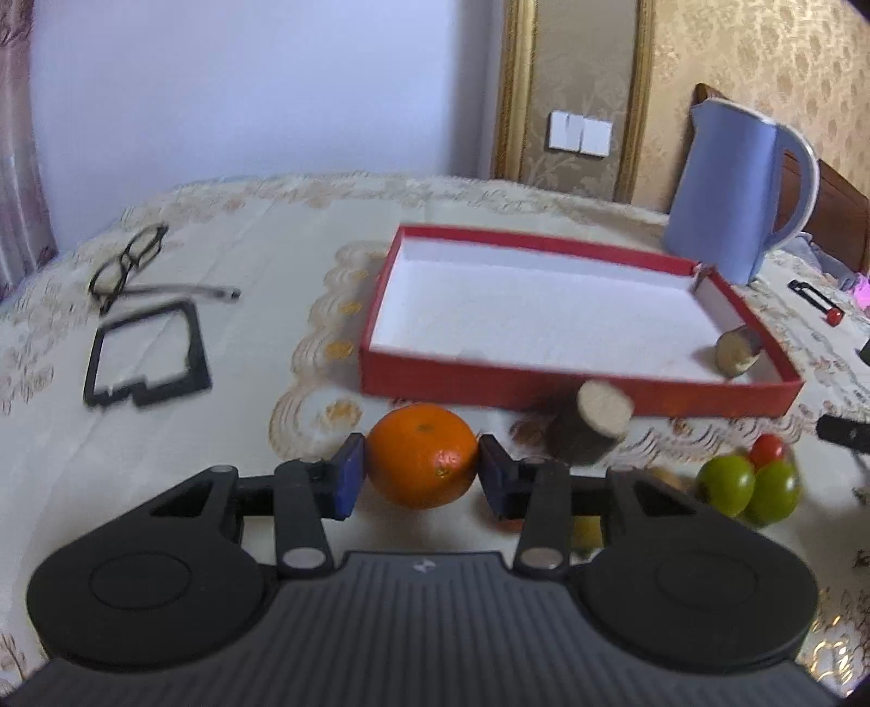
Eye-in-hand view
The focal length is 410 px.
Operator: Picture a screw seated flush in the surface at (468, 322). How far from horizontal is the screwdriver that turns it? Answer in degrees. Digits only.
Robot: 89
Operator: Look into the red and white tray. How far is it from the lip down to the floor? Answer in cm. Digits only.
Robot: 3.2
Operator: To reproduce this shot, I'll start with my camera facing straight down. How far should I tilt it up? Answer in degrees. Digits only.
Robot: 52
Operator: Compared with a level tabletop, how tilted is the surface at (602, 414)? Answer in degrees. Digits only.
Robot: 12
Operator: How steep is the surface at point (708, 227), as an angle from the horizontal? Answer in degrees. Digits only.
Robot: 86
